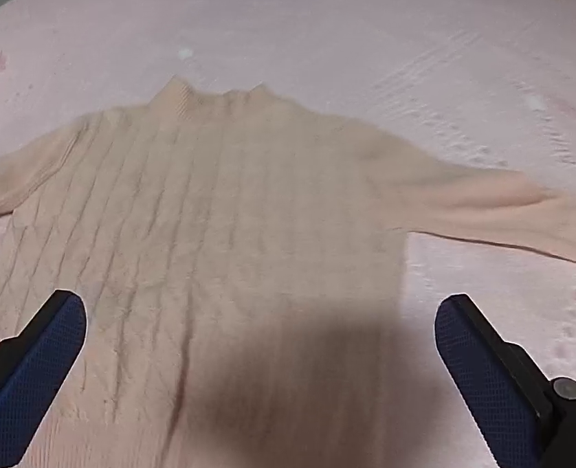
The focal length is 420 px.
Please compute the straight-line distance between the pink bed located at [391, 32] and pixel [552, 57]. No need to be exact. Around 347 millimetres, point to point.
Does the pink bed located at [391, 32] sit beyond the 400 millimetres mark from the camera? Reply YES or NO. YES.
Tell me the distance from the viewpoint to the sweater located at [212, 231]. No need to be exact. Maybe 363 millimetres.
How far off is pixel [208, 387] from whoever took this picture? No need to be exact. Close to 271 millimetres.
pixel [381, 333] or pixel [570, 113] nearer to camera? Pixel [381, 333] sits closer.
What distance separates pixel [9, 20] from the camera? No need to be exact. Maybe 783 millimetres.
